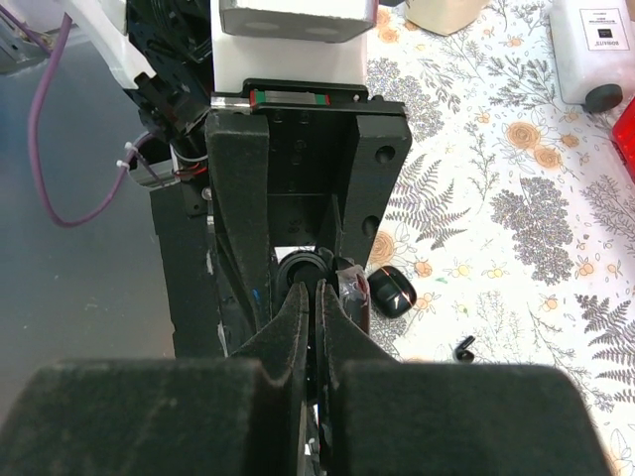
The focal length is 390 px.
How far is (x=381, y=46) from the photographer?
55.9 cm

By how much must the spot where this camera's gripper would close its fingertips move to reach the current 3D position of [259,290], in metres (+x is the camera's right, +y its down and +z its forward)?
(-0.023, 0.001, 0.015)

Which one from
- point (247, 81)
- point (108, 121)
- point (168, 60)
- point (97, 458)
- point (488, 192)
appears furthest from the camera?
point (108, 121)

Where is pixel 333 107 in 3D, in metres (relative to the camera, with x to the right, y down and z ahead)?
(0.006, -0.050, 0.145)

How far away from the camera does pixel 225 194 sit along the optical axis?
0.485 feet

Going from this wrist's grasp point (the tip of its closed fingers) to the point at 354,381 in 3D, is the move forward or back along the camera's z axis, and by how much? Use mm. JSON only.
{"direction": "back", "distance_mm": 115}

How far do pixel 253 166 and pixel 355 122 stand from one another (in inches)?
1.65

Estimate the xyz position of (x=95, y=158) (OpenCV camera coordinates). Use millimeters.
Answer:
(-305, -116, 531)

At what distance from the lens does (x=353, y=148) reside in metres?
0.15

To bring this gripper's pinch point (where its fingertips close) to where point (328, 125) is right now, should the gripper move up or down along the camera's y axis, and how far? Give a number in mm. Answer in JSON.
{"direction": "up", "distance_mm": 64}

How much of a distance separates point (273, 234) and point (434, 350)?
0.907 ft

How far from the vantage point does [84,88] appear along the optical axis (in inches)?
22.84

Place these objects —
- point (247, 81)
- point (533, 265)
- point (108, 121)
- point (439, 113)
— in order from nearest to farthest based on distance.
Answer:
1. point (247, 81)
2. point (533, 265)
3. point (439, 113)
4. point (108, 121)

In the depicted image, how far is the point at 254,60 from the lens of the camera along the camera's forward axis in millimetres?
140

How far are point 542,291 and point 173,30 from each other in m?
0.41

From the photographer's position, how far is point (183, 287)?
0.45 m

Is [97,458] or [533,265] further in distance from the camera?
[533,265]

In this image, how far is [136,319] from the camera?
44.2 cm

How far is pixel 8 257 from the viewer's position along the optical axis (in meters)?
0.49

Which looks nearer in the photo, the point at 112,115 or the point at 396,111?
the point at 396,111

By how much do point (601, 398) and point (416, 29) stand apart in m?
0.52

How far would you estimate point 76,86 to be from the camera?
1.913 feet

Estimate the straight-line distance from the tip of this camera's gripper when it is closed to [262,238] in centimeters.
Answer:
3.2

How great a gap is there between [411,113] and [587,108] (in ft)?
0.71

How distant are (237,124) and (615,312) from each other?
0.44 m

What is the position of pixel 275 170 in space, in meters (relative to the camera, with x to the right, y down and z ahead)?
(-0.018, -0.031, 0.166)

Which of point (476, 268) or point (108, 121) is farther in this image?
point (108, 121)
